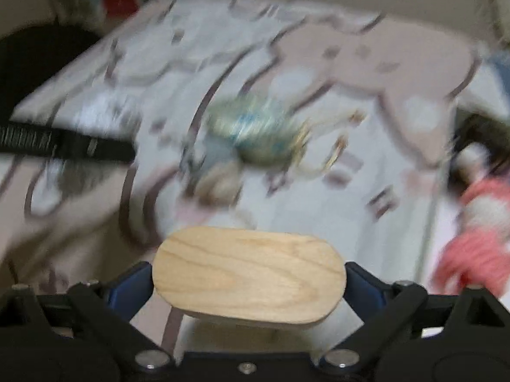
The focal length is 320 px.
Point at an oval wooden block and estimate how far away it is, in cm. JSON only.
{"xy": [243, 275], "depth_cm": 12.0}
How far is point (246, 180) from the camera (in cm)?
30.8
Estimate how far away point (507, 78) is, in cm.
36.2
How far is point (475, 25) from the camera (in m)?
0.535
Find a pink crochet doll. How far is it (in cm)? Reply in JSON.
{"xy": [482, 256], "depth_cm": 17.2}
